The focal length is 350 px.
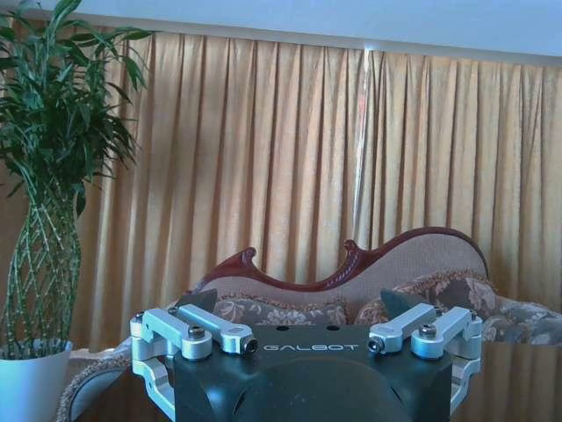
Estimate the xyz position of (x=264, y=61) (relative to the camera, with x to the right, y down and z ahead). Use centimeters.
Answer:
(-12.3, -111.3, 248.1)

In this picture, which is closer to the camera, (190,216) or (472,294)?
(472,294)

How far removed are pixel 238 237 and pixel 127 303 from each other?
882mm

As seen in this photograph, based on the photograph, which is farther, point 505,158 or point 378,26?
point 505,158

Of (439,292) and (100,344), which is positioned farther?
(100,344)

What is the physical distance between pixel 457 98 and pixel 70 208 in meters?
2.683

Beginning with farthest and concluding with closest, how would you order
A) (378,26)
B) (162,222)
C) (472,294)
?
(162,222) → (378,26) → (472,294)

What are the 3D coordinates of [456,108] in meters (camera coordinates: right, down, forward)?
(1.305, -0.802, 2.572)

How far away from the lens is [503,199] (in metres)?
2.569

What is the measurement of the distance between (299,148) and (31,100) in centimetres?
156.6

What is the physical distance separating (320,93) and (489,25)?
1.084 metres

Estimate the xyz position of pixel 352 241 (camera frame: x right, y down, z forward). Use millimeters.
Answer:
(396, 143, 1943)

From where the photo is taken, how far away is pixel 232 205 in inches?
96.36

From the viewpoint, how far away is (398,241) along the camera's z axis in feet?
6.468

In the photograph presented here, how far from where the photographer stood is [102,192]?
239.1 cm

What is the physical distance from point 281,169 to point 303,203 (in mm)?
289

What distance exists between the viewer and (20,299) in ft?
5.336

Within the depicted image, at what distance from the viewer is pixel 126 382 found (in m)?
0.470

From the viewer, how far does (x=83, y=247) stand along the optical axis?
2.347 metres

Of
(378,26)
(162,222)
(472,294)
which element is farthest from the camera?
(162,222)

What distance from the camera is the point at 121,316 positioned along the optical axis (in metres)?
2.384

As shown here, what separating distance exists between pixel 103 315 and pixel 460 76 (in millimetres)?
3108

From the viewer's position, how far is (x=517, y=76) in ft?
8.547
